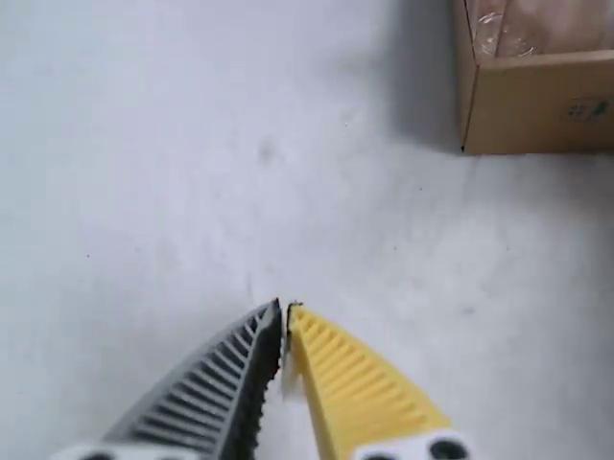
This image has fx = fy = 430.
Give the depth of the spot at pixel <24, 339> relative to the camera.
0.21m

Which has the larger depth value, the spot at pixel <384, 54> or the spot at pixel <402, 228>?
the spot at pixel <384, 54>

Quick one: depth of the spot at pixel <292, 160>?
0.23m

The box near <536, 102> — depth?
0.18m

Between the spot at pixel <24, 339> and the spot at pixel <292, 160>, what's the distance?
0.16m

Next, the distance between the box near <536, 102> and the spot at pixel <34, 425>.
0.26m

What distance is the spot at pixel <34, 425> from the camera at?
0.19m

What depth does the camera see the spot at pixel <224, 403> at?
0.09m

